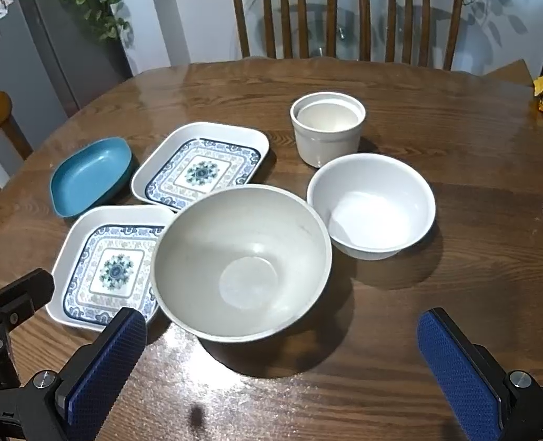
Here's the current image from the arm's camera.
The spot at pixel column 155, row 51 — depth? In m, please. 1.243
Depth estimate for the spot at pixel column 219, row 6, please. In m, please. 1.183
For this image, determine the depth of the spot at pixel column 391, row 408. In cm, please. 20.3
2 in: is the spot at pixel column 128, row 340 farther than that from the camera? yes
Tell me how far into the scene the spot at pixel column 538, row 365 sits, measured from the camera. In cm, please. 19.3
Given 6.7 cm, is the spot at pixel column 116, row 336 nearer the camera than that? no
